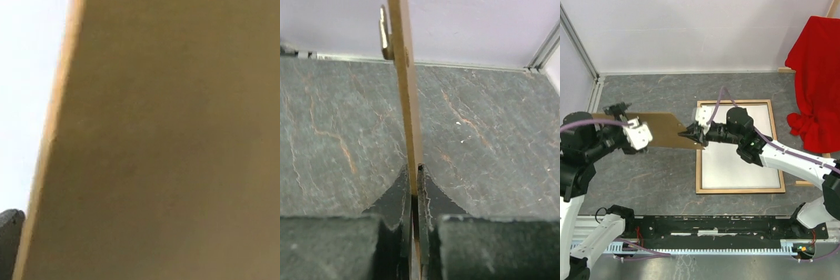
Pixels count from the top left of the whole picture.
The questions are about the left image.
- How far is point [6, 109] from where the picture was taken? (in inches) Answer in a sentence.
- The range from the camera to point [6, 109] is 27.1 inches.
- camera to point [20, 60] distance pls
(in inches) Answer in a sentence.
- The depth of point [20, 60] is 26.6 inches.
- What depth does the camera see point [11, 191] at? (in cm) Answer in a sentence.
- The camera is separated from point [11, 191] by 73.5 centimetres.
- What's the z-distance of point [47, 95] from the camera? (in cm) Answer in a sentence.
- Looking through the camera, point [47, 95] is about 71.3 centimetres away.
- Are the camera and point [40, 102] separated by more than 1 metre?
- no
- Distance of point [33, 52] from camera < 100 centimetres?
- yes
